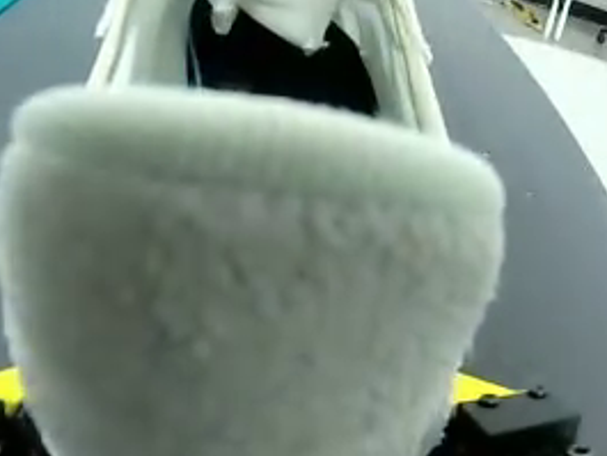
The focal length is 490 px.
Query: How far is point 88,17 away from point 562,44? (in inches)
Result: 114.6 inches.
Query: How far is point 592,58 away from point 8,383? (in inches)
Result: 122.6 inches.
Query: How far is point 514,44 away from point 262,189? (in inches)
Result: 105.4 inches.
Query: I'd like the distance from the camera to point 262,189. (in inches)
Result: 1.9 inches.
